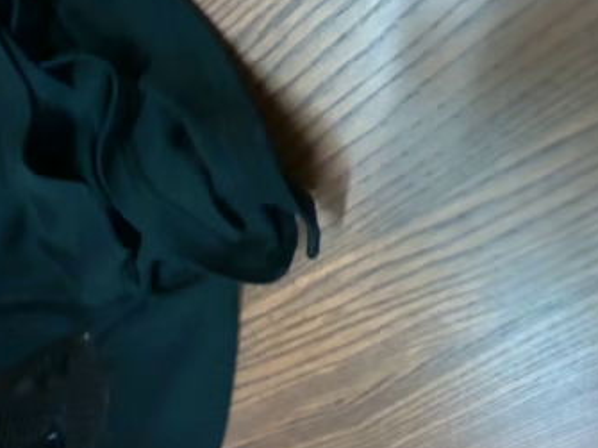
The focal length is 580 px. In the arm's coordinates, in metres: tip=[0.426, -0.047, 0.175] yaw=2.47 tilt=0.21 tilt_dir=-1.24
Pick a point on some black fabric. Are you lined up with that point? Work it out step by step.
Black fabric: pixel (65, 204)
Where the gripper would land: (447, 108)
Offset right in the image ≈ -0.181 m
Offset up in the image ≈ -0.049 m
Image right, in the arm's axes = (cos(yaw), sin(yaw)) = (cos(2.47), sin(2.47)) = (-0.783, 0.622)
Image up, in the arm's axes = (-sin(yaw), cos(yaw)) = (-0.622, -0.783)
Move = offset right × image right + offset up × image up = -0.181 × (-0.783, 0.622) + (-0.049) × (-0.622, -0.783) = (0.172, -0.074) m
New position = tip + move = (0.426, -0.047) + (0.172, -0.074) = (0.598, -0.121) m
Distance to move = √(0.172² + (-0.074)²) = 0.187 m
Lined up (within 0.02 m)? 0.187 ≥ 0.02, so no
